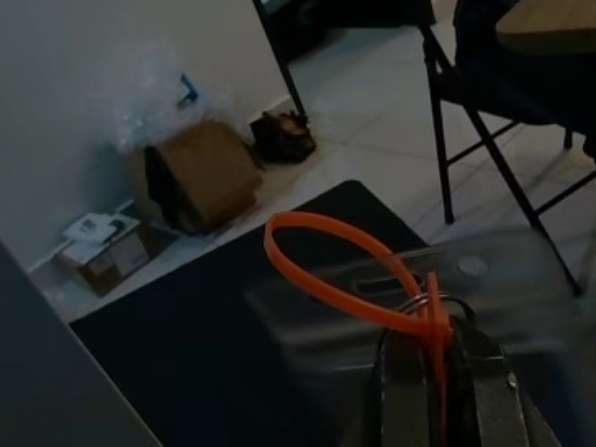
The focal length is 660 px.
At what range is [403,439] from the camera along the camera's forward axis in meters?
0.075

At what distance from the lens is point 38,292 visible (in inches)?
10.48

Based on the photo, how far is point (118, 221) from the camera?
183.8 centimetres

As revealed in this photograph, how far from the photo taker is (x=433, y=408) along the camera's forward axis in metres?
0.080

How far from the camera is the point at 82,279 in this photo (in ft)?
5.913

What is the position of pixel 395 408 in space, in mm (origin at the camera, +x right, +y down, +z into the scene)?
(12, 23, 80)

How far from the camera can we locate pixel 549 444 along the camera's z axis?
0.075m

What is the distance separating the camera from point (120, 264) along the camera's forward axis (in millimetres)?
1793

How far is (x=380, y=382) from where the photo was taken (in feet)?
0.276

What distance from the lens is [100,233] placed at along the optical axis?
1.813 metres
